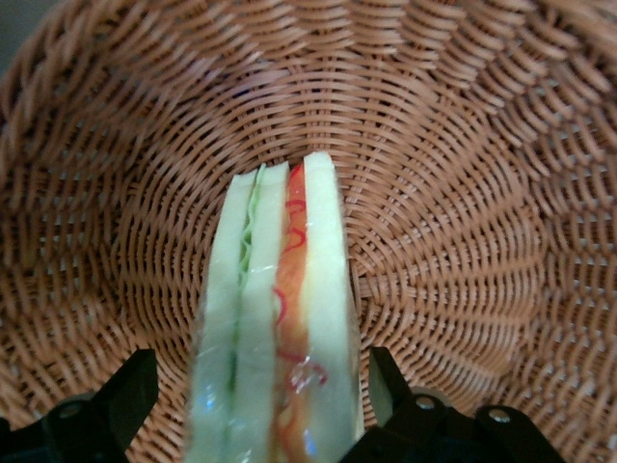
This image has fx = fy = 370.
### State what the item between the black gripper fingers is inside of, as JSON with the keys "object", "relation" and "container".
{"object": "sandwich", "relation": "in", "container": "wicker basket"}

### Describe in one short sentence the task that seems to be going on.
A gripper seems to be placing a wrapped sandwich into a wicker basket or picking it up from there.

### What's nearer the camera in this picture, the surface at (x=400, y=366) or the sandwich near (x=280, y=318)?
the sandwich near (x=280, y=318)

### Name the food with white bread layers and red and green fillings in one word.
Sandwich

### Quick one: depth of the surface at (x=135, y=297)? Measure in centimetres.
about 19.3 cm

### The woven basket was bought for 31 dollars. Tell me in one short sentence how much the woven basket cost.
The woven basket cost 31 dollars.

